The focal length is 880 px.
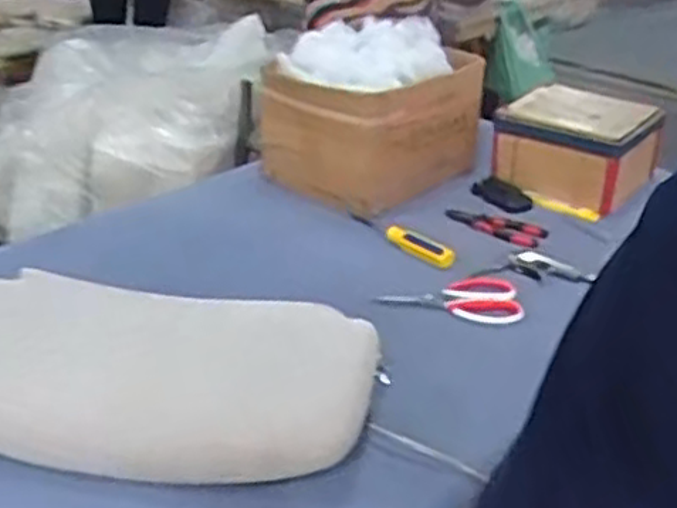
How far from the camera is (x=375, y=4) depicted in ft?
7.00

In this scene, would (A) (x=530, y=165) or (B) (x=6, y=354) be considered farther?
(A) (x=530, y=165)

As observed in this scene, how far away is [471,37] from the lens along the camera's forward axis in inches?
99.77

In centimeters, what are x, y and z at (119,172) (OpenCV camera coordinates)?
(-69.0, -25.8, 280.0)

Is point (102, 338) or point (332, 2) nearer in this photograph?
point (102, 338)

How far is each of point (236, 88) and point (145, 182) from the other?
23.07 inches

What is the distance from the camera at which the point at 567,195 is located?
132.3 cm

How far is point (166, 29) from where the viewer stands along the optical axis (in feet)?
9.18

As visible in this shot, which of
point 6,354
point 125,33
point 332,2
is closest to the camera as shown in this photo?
point 6,354

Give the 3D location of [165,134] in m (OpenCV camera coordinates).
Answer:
(-0.463, -0.321, 2.363)

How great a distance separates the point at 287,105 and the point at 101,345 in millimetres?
516

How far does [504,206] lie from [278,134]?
0.36 m

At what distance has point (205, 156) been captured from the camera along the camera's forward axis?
253.7 centimetres

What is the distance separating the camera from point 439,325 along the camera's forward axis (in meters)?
1.06

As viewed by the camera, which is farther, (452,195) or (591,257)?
(452,195)

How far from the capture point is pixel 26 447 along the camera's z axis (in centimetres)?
85.3

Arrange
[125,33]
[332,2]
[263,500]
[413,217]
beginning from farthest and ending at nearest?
[125,33] > [332,2] > [413,217] > [263,500]

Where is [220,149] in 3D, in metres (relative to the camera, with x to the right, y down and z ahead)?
(-0.343, -0.304, 2.568)

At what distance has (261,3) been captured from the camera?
2.62 m

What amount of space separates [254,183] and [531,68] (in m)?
1.67

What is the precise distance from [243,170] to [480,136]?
394 millimetres

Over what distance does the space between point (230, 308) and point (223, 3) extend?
2.04m

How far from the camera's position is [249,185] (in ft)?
4.46
